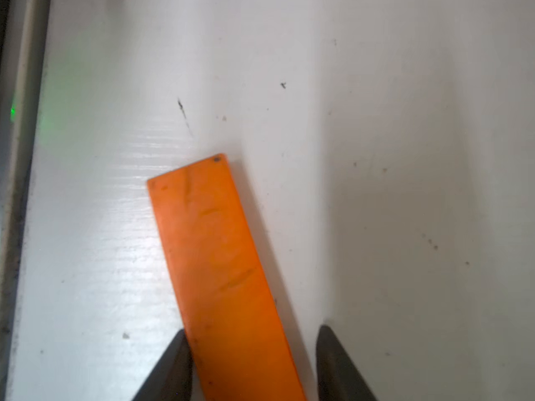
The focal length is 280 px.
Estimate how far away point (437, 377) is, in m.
0.095
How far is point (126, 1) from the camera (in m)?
0.118
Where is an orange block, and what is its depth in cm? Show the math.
Pixel: (221, 279)
Edge pixels: (183, 324), (272, 296)
Apparent span = sqrt((272 - 183)**2 + (324 - 296)**2) = 93 px
Actual span ~ 2.7 cm
Distance = focal length * actual span / apparent span = 280 * 2.7 / 93 = 8.1 cm
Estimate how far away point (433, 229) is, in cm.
10.3
